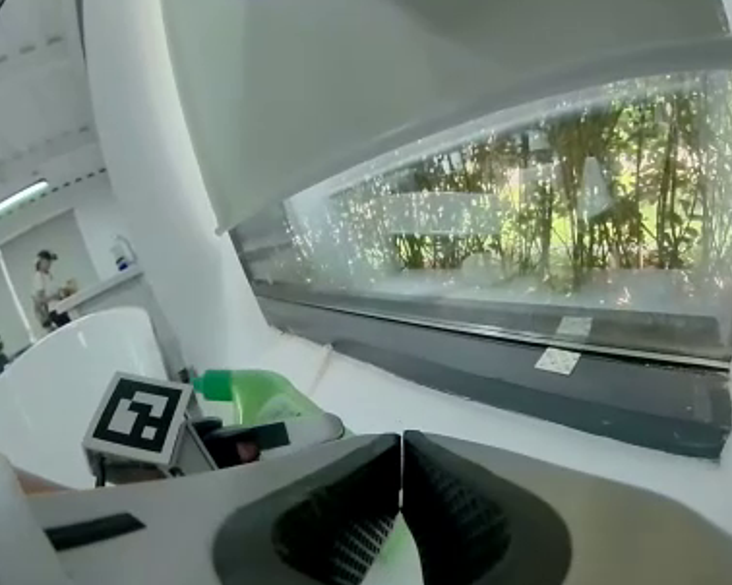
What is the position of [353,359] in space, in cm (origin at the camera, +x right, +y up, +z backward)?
(-2.4, -12.4, -53.6)

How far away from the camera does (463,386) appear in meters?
0.34

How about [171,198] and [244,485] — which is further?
[171,198]

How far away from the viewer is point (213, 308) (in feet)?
2.21

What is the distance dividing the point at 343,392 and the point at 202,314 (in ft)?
1.36

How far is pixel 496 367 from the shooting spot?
0.32 m

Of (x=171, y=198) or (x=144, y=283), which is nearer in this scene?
(x=171, y=198)

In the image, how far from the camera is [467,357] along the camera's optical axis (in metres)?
0.36

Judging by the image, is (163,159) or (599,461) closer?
(599,461)

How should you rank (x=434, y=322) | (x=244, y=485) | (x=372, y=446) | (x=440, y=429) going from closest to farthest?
(x=244, y=485) → (x=372, y=446) → (x=440, y=429) → (x=434, y=322)

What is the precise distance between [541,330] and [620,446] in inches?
6.73

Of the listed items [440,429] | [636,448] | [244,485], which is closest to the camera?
[244,485]

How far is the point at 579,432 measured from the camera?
0.23 metres

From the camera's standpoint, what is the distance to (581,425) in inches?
9.15

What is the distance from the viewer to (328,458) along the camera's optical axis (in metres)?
0.08

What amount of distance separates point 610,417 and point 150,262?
818 millimetres

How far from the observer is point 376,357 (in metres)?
0.47

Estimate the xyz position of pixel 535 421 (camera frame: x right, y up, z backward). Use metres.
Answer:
(0.181, -0.141, -0.272)

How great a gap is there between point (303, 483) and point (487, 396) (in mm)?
305

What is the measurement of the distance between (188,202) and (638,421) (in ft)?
2.75

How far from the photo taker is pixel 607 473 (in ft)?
0.61

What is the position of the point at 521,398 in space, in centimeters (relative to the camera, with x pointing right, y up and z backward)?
(16.7, -11.6, -28.1)

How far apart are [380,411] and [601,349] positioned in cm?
29.4
